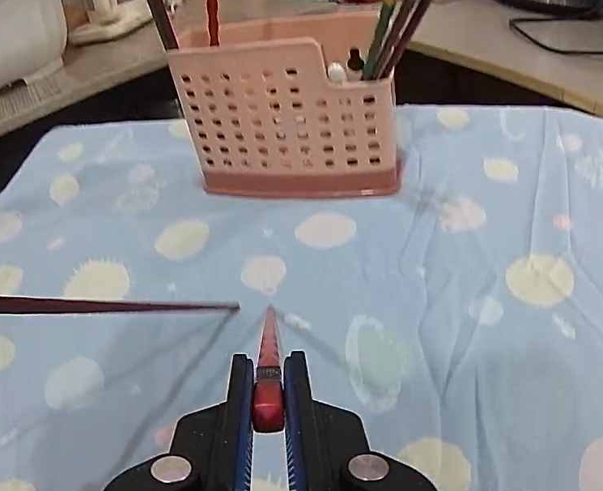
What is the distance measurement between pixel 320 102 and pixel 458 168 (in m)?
0.15

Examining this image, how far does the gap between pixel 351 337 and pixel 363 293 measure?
4.0cm

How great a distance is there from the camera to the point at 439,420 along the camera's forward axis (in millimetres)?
263

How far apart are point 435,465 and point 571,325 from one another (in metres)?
0.13

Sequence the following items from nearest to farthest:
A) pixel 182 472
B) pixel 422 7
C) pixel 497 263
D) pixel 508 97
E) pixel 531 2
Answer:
pixel 182 472 → pixel 422 7 → pixel 497 263 → pixel 508 97 → pixel 531 2

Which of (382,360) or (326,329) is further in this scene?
(326,329)

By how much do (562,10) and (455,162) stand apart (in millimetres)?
589

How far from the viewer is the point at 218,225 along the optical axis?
432mm

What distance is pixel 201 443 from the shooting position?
0.272 feet

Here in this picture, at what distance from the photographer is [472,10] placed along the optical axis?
2.728ft

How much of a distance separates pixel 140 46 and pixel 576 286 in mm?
729

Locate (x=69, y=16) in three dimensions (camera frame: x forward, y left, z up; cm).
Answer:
(89.3, 48.0, 48.2)

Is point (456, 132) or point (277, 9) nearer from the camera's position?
point (456, 132)

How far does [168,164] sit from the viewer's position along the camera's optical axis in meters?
0.53

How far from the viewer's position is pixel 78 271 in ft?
1.33

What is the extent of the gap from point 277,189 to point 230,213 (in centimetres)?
4.8

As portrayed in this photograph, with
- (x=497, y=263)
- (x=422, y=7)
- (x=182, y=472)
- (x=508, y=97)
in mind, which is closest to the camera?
(x=182, y=472)

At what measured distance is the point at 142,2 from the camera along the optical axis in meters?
0.85

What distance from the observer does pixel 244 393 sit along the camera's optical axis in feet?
0.33

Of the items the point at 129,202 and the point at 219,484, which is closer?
the point at 219,484

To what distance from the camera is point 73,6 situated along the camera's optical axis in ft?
2.92

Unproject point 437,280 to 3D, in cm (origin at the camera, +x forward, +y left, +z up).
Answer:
(34.6, -9.6, -2.5)

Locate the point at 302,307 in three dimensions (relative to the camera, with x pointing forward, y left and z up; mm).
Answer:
(345, -1, -43)
